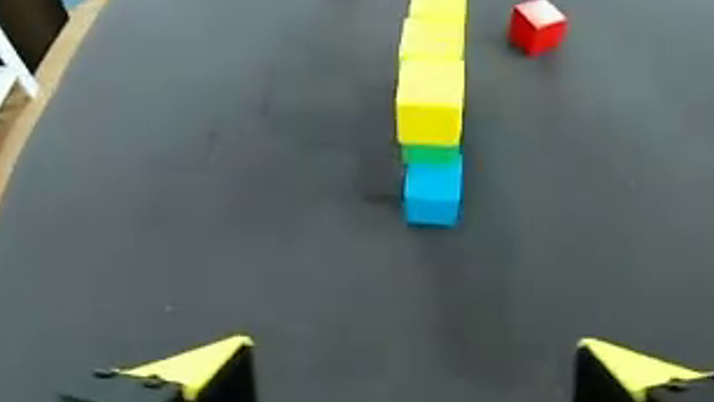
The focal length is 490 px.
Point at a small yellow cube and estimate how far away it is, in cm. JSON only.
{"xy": [423, 38], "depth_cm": 25.0}
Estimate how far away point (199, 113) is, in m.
0.34
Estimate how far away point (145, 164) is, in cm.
31.3
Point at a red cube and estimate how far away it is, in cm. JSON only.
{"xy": [537, 26], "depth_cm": 35.0}
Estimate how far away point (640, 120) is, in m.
0.34
